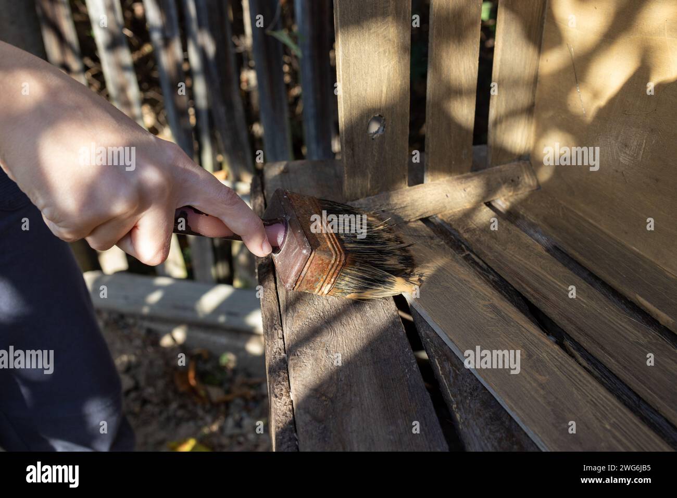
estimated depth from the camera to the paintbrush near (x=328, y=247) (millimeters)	599
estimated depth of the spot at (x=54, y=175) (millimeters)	477
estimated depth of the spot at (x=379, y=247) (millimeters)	634
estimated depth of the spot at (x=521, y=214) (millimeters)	713
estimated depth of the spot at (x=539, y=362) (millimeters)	547
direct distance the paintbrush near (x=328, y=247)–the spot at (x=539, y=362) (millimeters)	172
